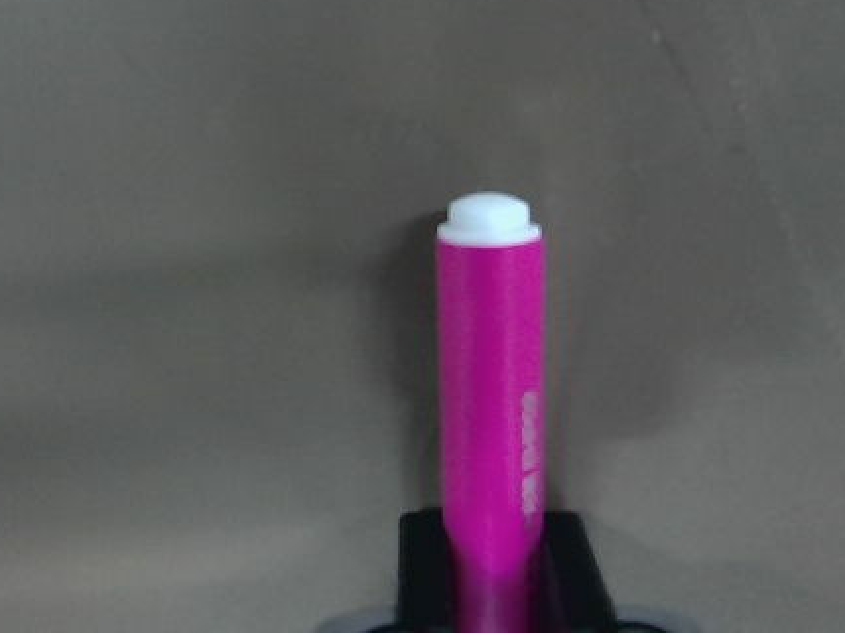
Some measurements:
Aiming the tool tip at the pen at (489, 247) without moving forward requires 0.2 cm left and 6.0 cm up.
